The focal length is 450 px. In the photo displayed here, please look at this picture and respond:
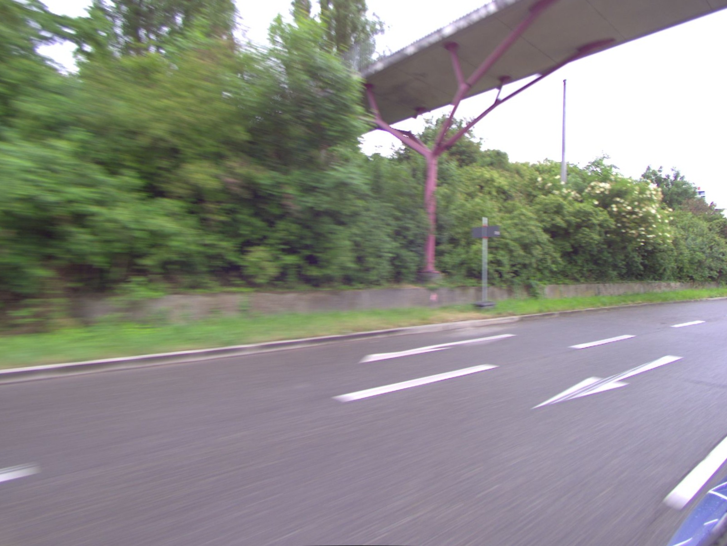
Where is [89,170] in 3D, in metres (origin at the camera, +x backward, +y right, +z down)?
(-8.66, -5.29, -1.90)

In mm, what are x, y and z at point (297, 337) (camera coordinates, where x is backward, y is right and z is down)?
(-8936, -1307, 1236)

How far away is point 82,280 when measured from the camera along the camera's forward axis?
997cm

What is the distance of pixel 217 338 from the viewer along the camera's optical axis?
817 centimetres

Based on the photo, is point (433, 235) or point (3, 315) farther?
point (433, 235)

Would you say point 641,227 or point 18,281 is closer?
point 18,281

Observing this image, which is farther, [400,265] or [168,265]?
[400,265]

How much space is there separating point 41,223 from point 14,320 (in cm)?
184

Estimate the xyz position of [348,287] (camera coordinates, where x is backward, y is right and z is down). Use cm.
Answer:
(-1271, -41, 40)

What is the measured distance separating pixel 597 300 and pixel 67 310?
17.5 meters

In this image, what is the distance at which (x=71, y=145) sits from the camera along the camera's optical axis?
937cm

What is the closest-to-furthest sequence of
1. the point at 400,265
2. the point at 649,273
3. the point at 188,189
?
the point at 188,189
the point at 400,265
the point at 649,273

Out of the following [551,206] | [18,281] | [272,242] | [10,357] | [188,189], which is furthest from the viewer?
[551,206]

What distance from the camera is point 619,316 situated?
15.2 metres

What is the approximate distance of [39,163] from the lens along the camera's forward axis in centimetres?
808

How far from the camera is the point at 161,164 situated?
9.88m

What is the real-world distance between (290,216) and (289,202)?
0.52 meters

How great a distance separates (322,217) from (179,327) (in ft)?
16.1

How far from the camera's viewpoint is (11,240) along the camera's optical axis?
839 centimetres

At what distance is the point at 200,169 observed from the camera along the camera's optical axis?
9925 mm

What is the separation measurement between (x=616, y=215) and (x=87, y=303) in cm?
2097

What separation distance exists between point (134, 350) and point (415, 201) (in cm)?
1242

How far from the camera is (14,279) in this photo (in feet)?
28.1
